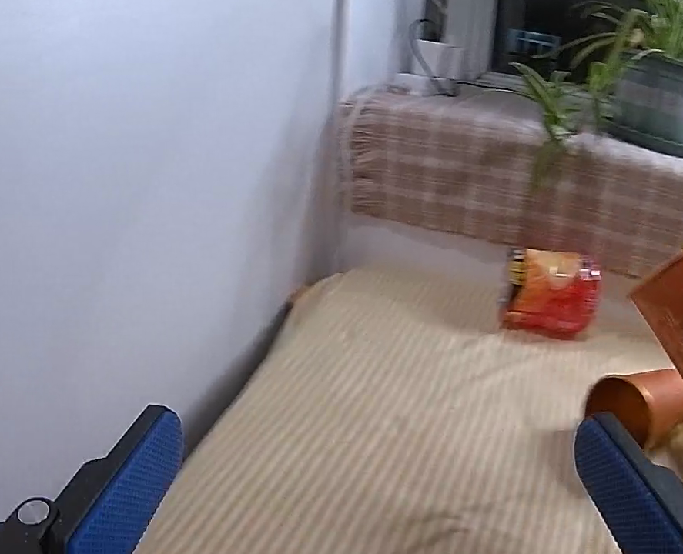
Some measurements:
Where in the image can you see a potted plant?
(658, 85)

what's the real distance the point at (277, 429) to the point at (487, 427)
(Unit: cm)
16.7

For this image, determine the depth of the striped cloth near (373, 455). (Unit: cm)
32.9

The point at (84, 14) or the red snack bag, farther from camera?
red snack bag

